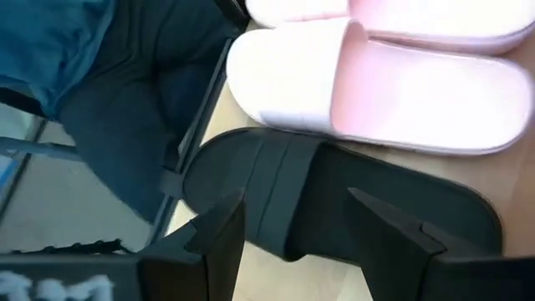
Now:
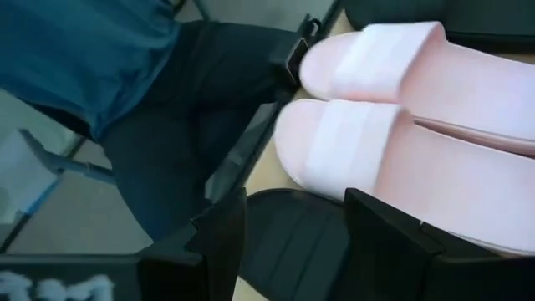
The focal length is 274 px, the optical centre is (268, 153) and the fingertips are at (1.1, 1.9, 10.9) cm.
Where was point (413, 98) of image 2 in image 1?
[365, 10]
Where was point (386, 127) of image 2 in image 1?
[338, 40]
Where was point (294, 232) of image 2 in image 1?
[255, 169]
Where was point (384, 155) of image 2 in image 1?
[337, 71]
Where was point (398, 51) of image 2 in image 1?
out of view
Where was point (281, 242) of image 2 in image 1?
[243, 181]
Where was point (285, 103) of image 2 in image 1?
[235, 38]
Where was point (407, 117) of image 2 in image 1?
[360, 30]
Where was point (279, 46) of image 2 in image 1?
out of view
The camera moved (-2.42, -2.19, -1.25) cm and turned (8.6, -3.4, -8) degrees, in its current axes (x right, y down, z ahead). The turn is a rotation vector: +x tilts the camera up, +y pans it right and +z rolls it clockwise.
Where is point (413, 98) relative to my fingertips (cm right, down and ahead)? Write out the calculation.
Match in image 1: (365, 10)
Lens distortion: small
Corrected for the turn = (365, 10) rotated by (-8.6, 3.4, 8) degrees = (393, 71)
Disparity in y = 71 - 98 = -27 px
Pixels from centre = 71 - 153 = -82 px
Depth = (focal length × move down - pixels from centre × move ahead) / disparity = (274 × (-2.19) - (-82) × (-1.25)) / (-27) = (-600.06 - 102.5) / (-27) = -702.56 / (-27) = 26.0 cm
Right of the camera ≈ 13.9 cm
Down from the camera ≈ -5.3 cm
From the fingertips = (right, down, depth) - fingertips = (13.9, -5.3, 26.0) - (1.1, 1.9, 10.9) = (12.8, -7.2, 15.1) cm
Would the fingertips close on that exact spot? no
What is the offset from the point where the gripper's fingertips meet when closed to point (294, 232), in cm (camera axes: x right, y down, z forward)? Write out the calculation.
Match in image 1: (255, 169)
Lens distortion: small
Corrected for the turn = (255, 169) rotated by (-8.6, 3.4, 8) degrees = (266, 210)
Disparity in x = 266 - 294 = -28 px
Pixels from centre = 266 - 268 = -2 px
Depth = (focal length × move right - pixels from centre × move ahead) / disparity = (274 × (-2.42) - (-2) × (-1.25)) / (-28) = (-663.08 - 2.5) / (-28) = -665.58 / (-28) = 23.8 cm
Right of the camera = (x - centre x) × depth / focal length = (294 - 268) × 23.8 / 274 = 2.3 cm
Down from the camera = (y - centre y) × depth / focal length = (232 - 153) × 23.8 / 274 = 6.9 cm
From the fingertips = (right, down, depth) - fingertips = (2.3, 6.9, 23.8) - (1.1, 1.9, 10.9) = (1.2, 5.0, 12.9) cm
Would the fingertips close on that exact spot? no
